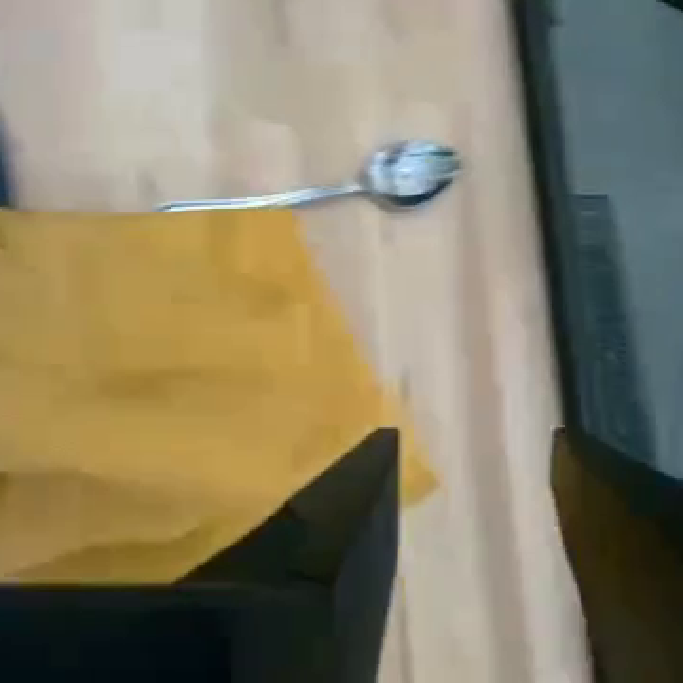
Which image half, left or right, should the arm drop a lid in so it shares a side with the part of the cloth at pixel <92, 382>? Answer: left
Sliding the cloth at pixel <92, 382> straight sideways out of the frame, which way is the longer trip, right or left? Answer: right
